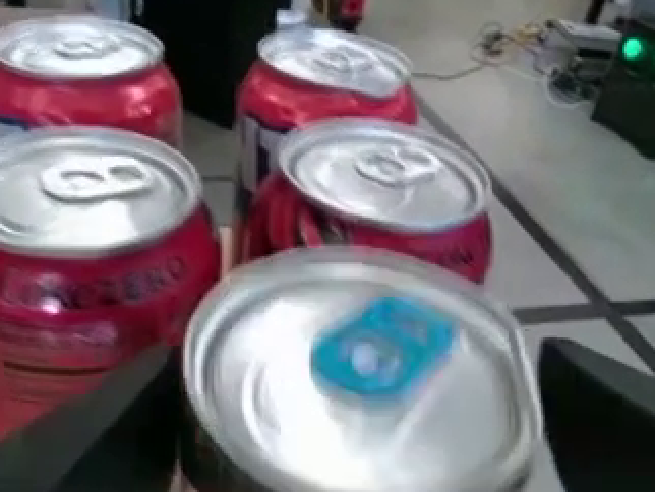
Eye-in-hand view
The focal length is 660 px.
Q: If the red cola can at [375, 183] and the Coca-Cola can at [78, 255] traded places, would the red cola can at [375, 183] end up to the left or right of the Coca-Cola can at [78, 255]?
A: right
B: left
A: B
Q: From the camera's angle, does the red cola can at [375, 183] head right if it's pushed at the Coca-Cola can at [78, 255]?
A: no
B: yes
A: A
